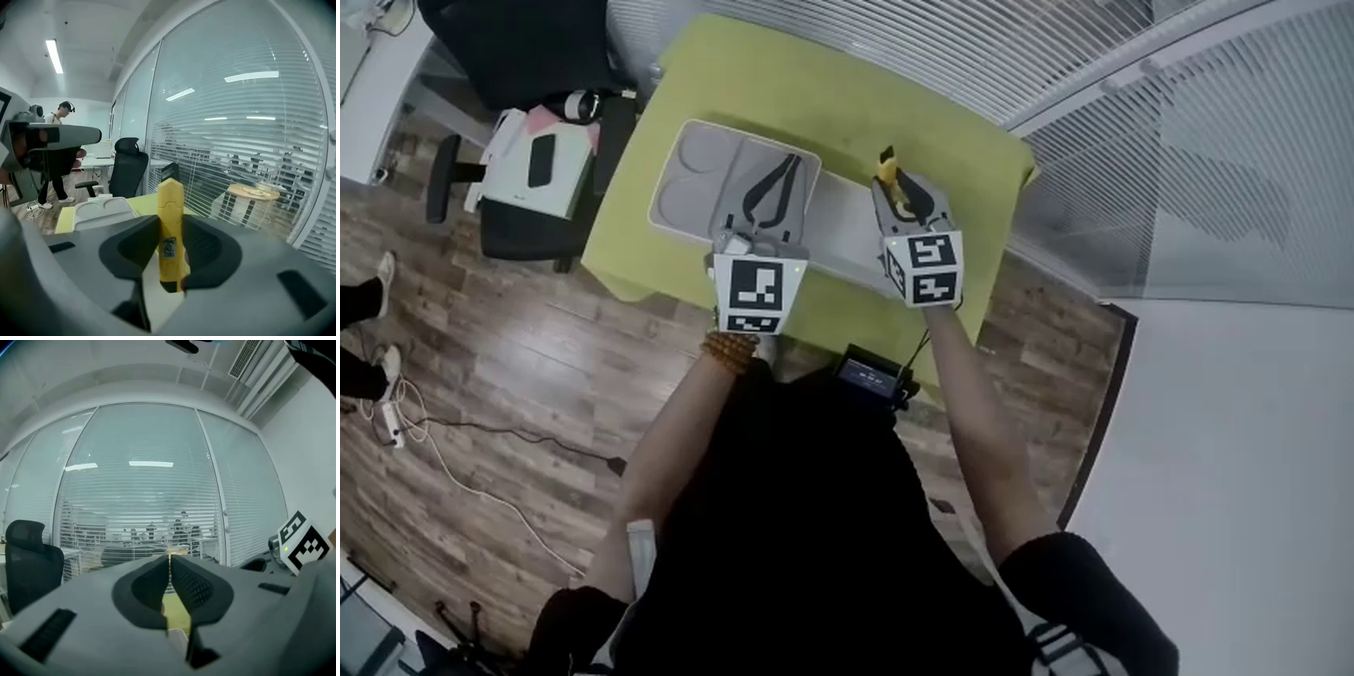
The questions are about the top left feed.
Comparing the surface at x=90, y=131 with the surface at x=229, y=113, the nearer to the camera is the surface at x=90, y=131.
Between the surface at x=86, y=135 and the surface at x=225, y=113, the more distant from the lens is the surface at x=225, y=113.
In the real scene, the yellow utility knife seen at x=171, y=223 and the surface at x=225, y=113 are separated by 18 inches, point to point.
